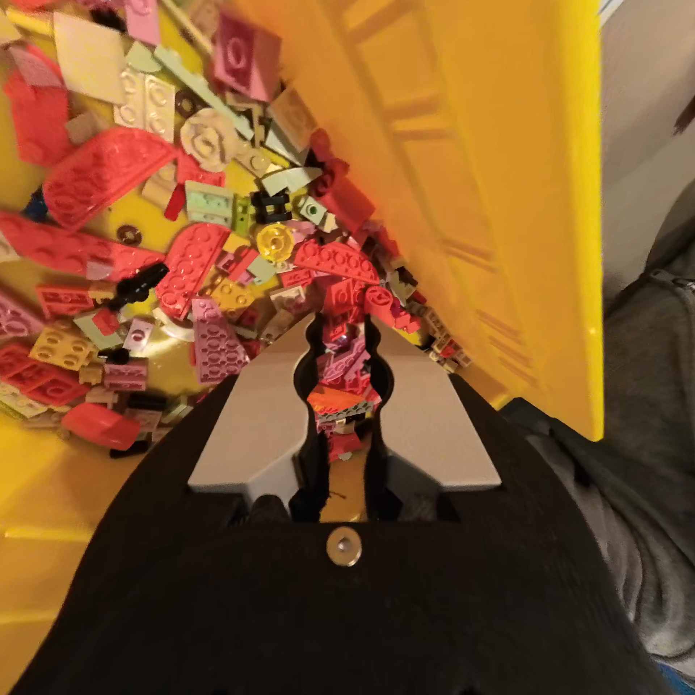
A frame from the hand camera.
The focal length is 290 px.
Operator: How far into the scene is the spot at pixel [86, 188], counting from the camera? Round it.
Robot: 0.10 m.
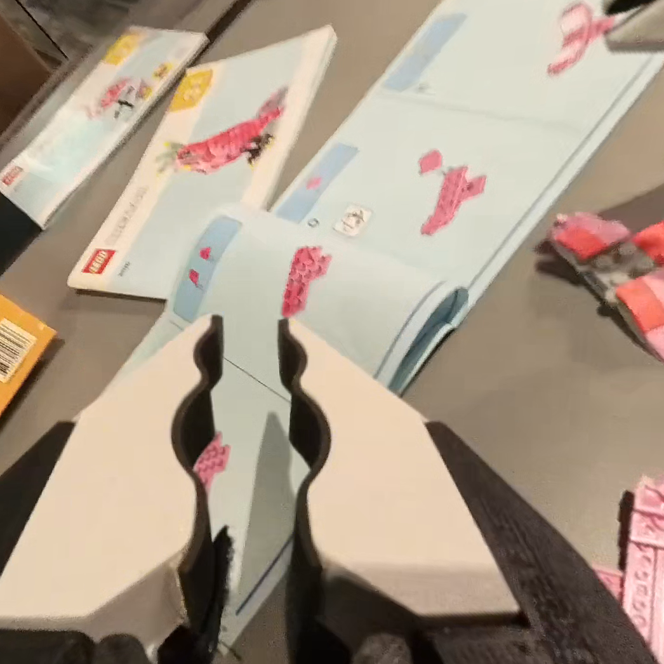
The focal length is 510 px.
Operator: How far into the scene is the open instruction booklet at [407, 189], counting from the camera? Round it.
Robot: 0.26 m.
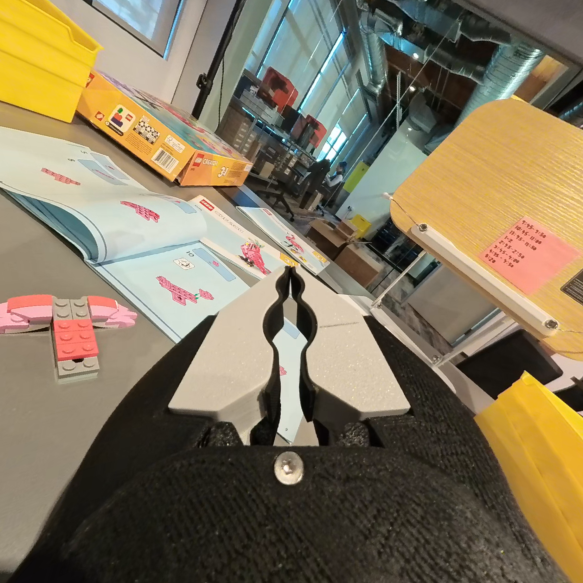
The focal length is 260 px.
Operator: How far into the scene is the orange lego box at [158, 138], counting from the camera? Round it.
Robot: 0.36 m.
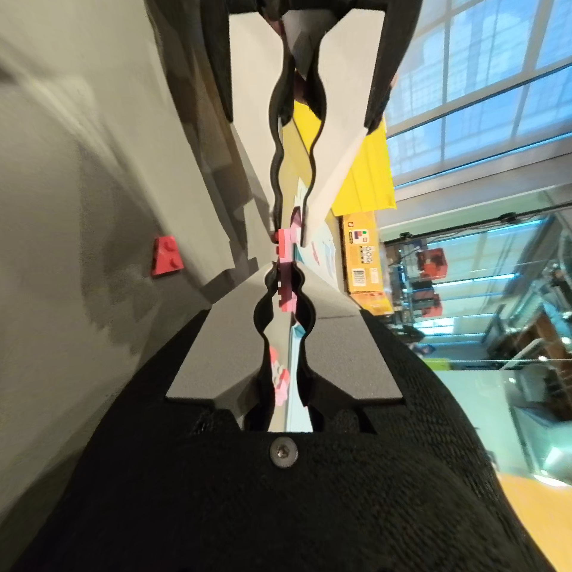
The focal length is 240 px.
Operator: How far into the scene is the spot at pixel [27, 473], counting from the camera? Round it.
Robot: 0.06 m.
